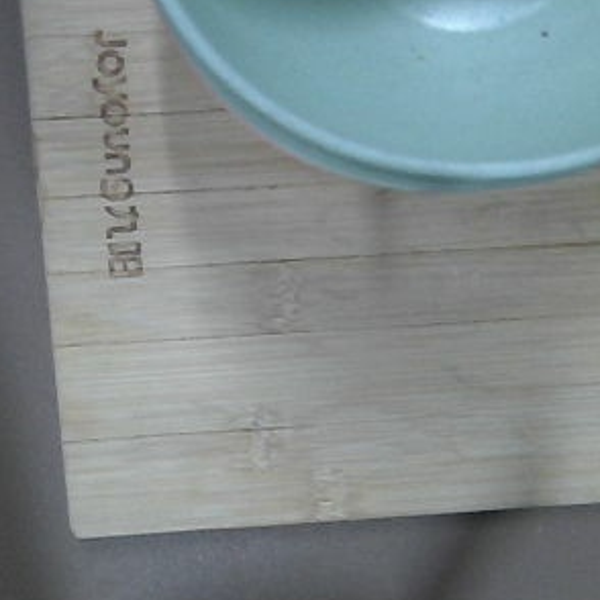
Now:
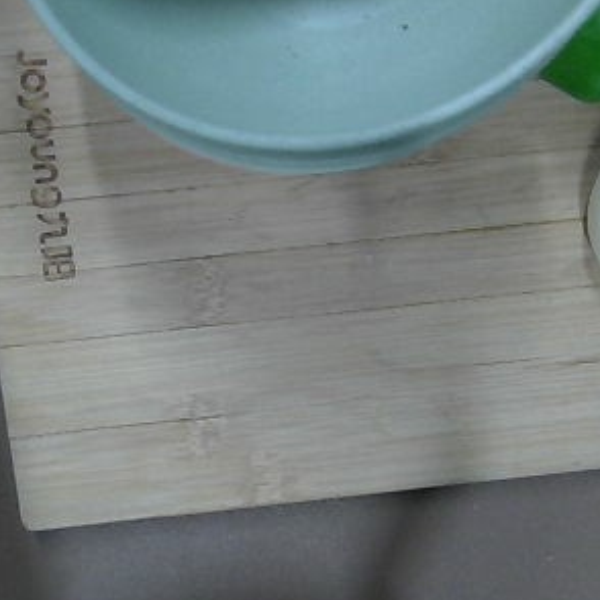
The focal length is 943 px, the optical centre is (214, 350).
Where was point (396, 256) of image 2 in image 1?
[484, 268]
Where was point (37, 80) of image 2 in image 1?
[115, 63]
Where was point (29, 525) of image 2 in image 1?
[77, 532]
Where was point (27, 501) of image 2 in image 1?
[77, 507]
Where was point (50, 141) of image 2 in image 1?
[124, 129]
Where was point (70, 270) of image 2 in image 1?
[137, 268]
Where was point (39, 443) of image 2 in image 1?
[94, 448]
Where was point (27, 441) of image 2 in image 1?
[81, 445]
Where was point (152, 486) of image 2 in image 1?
[209, 498]
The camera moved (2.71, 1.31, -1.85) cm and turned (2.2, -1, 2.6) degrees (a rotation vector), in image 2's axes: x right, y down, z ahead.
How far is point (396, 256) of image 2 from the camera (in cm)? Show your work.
Same point in image 1: (484, 268)
Lens distortion: small
Without the rotation = (484, 268) rotated by (-2.2, 1, -2.6) degrees = (498, 291)
Disparity in x = 498 - 396 = 102 px
Pixels from centre = 498 - 214 = 284 px
Depth = (focal length * move right - pixels from centre * move ahead) / disparity = (943 * 2.71 - 284 * (-1.85)) / 102 = (2555.53 - (-525.4)) / 102 = 3080.93 / 102 = 30.2 cm
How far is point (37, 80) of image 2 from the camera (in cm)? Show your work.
Same point in image 1: (115, 63)
Lens distortion: small
Without the rotation = (115, 63) rotated by (-2.2, 1, -2.6) degrees = (121, 107)
Disparity in x = 121 - 37 = 84 px
Pixels from centre = 121 - 214 = -93 px
Depth = (focal length * move right - pixels from centre * move ahead) / disparity = (943 * 2.71 - (-93) * (-1.85)) / 84 = (2555.53 - 172.05) / 84 = 2383.48 / 84 = 28.4 cm
